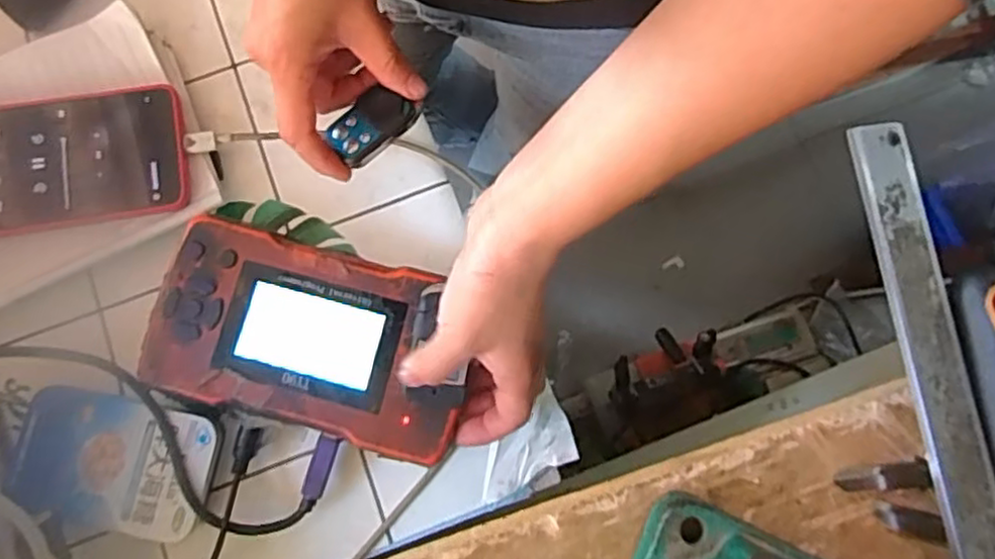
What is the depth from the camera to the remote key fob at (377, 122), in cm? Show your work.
Opposite edges: (343, 162), (412, 101)
Physical size across the view: about 4.8 cm
Size in pixels = sqrt((412 - 343)^2 + (162 - 101)^2) = 92 px
Focal length: about 700 px
Distance from the camera = focal length * physical size / size in pixels = 700 * 4.8 / 92 = 36.5 cm
